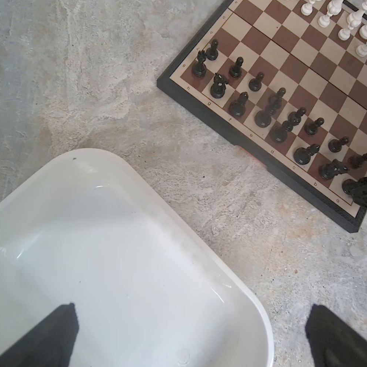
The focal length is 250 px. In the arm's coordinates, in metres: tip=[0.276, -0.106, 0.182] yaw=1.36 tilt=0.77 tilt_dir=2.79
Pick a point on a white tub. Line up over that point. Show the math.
White tub: at (119, 162)
Where the gripper would land: (167, 279)
Error right in the image: about -0.049 m
Error up in the image: about 0.096 m
Image right, in the arm's axes = (cos(yaw), sin(yaw)) = (cos(1.36), sin(1.36)) = (0.209, 0.978)
Image up, in the arm's axes = (-sin(yaw), cos(yaw)) = (-0.978, 0.209)
Move = error right * image right + error up * image up = -0.049 * (0.209, 0.978) + 0.096 * (-0.978, 0.209) = (-0.104, -0.028) m
Target = tip + move = (0.276, -0.106) + (-0.104, -0.028) = (0.172, -0.134) m
Distance to move = sqrt((-0.104)^2 + (-0.028)^2) = 0.108 m
Already lined up (within 0.02 m)? 0.108 >= 0.02, so no
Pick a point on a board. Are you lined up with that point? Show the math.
Board: at (309, 66)
Where the gripper would land: (167, 279)
Error right in the image: about 0.186 m
Error up in the image: about 0.253 m
Image right, in the arm's axes = (cos(yaw), sin(yaw)) = (cos(1.36), sin(1.36)) = (0.209, 0.978)
Image up, in the arm's axes = (-sin(yaw), cos(yaw)) = (-0.978, 0.209)
Move = error right * image right + error up * image up = 0.186 * (0.209, 0.978) + 0.253 * (-0.978, 0.209) = (-0.209, 0.235) m
Target = tip + move = (0.276, -0.106) + (-0.209, 0.235) = (0.067, 0.129) m
Distance to move = sqrt((-0.209)^2 + 0.235^2) = 0.314 m
Lined up (within 0.02 m)? 0.314 >= 0.02, so no
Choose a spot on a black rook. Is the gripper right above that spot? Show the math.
Black rook: at (347, 185)
Where the gripper would land: (167, 279)
Error right in the image: about 0.210 m
Error up in the image: about 0.096 m
Image right, in the arm's axes = (cos(yaw), sin(yaw)) = (cos(1.36), sin(1.36)) = (0.209, 0.978)
Image up, in the arm's axes = (-sin(yaw), cos(yaw)) = (-0.978, 0.209)
Move = error right * image right + error up * image up = 0.210 * (0.209, 0.978) + 0.096 * (-0.978, 0.209) = (-0.050, 0.225) m
Target = tip + move = (0.276, -0.106) + (-0.050, 0.225) = (0.226, 0.119) m
Distance to move = sqrt((-0.050)^2 + 0.225^2) = 0.230 m
Lined up (within 0.02 m)? 0.230 >= 0.02, so no
